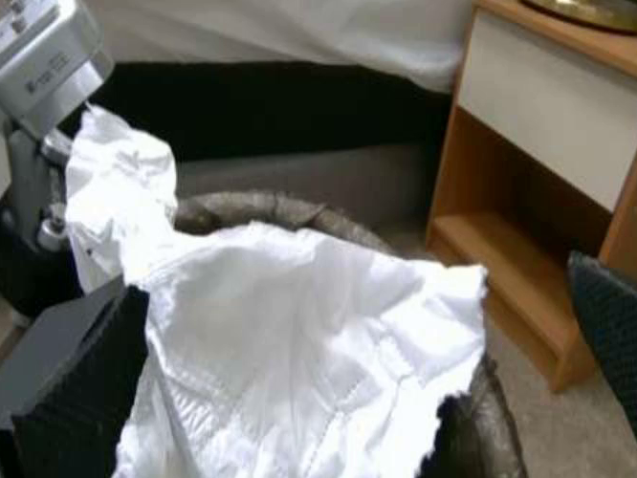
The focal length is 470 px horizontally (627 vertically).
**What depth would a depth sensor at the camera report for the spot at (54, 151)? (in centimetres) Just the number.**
22.3

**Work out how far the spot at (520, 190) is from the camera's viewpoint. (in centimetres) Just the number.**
115.6

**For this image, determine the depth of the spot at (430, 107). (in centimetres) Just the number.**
100.8

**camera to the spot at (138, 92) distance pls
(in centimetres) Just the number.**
74.0

